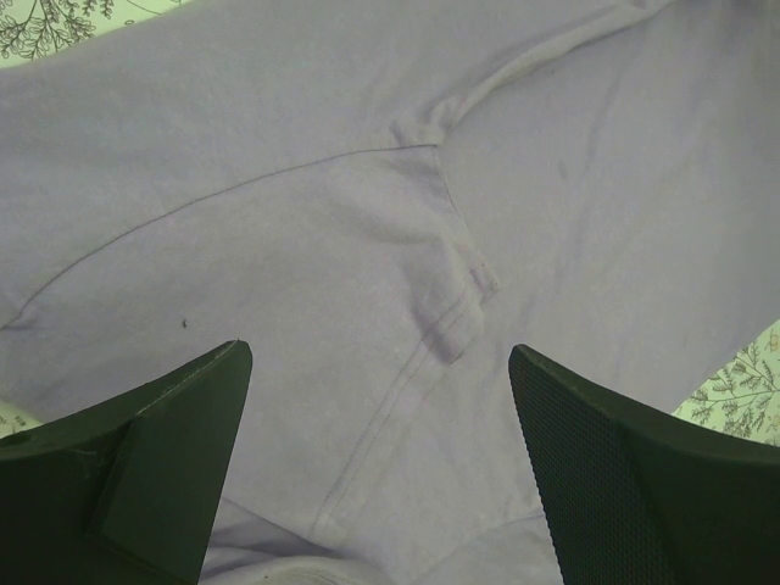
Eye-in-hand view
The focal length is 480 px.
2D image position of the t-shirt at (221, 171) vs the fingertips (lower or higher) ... higher
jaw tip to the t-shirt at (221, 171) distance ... 13 cm
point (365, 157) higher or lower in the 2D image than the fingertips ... higher
